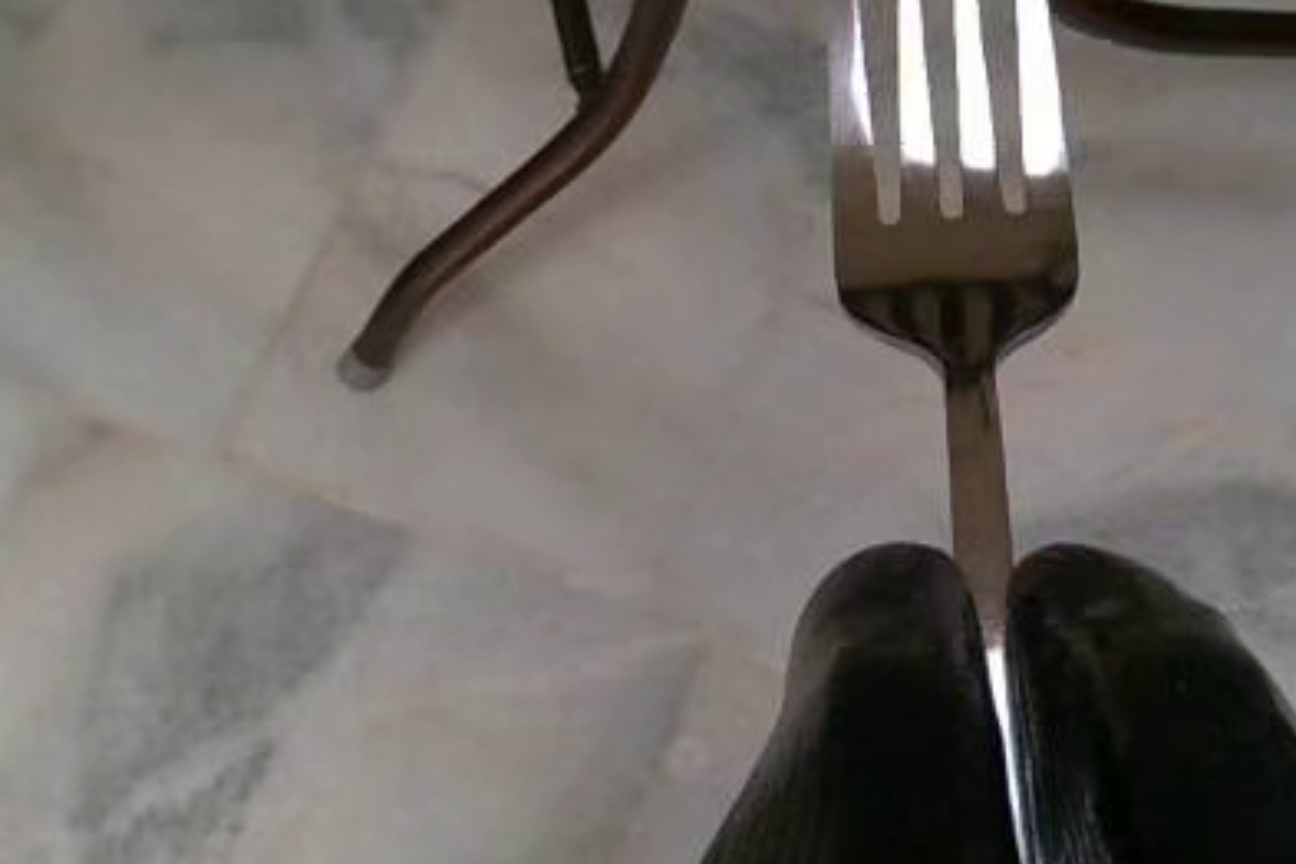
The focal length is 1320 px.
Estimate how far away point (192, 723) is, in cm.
75.5
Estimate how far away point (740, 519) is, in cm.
72.8
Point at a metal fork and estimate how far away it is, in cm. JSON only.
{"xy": [961, 275], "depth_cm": 11.9}
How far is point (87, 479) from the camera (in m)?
0.819
